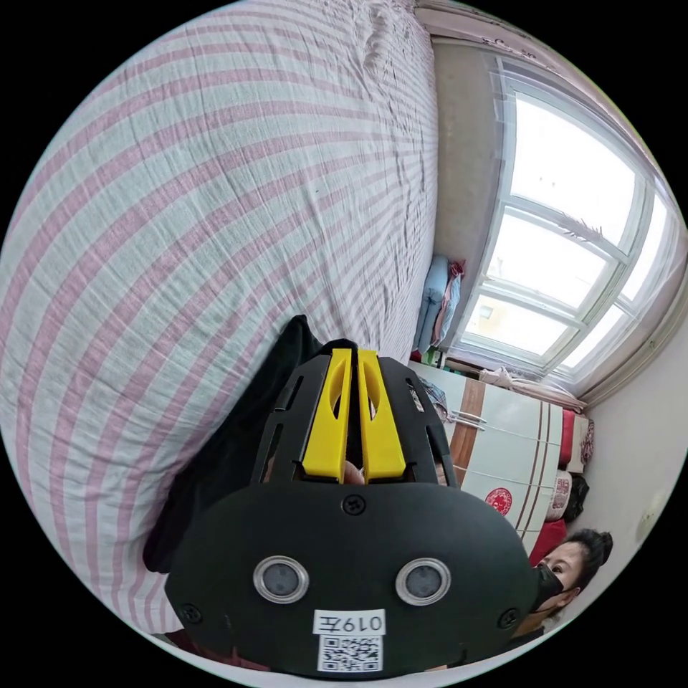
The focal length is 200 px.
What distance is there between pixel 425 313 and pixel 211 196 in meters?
1.425

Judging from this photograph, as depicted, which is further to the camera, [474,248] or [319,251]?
[474,248]

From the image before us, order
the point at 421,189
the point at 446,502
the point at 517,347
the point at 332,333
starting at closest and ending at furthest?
the point at 446,502, the point at 332,333, the point at 421,189, the point at 517,347

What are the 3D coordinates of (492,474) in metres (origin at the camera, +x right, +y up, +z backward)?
(1.465, -1.250, -1.472)

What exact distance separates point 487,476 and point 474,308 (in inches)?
68.30

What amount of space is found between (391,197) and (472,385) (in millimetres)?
2282

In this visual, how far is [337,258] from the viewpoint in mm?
269

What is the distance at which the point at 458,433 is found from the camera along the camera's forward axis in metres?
1.786

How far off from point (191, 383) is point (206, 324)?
5.0 cm

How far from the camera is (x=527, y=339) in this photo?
200.8 centimetres

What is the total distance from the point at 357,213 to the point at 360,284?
0.132 m

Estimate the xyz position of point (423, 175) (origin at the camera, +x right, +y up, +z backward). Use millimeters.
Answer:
(282, 639, -546)

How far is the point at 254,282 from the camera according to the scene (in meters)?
0.164

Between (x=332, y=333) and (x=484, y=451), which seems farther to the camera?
(x=484, y=451)

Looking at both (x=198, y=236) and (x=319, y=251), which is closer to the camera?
(x=198, y=236)

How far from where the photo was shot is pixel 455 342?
229.5 cm

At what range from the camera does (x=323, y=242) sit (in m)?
0.228

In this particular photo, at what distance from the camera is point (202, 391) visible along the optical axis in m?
0.145

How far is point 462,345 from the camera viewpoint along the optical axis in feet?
8.024

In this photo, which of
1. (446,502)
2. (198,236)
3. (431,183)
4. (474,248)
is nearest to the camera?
(446,502)

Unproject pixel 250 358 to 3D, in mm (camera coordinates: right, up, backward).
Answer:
(-97, -9, -190)

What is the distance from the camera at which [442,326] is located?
1.383 m

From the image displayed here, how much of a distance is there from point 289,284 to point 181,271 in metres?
0.117
